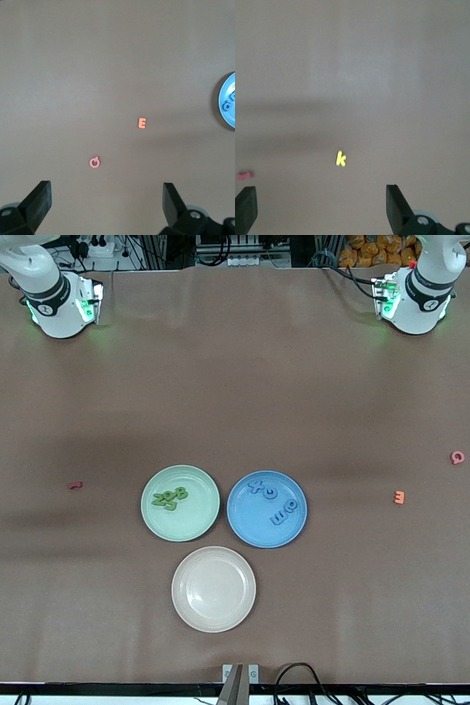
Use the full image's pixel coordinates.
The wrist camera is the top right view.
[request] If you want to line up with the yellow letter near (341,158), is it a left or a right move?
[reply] Measured against the claw, the yellow letter near (341,158) lies right.
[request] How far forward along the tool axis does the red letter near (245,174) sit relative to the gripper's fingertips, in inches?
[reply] The remaining forward travel before the fingers are even with the red letter near (245,174) is 13.4 in.
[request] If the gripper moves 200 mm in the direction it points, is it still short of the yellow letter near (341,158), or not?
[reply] Yes
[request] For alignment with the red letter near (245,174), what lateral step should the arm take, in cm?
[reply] Measured left/right from the fingertips, the red letter near (245,174) sits 20.0 cm left.
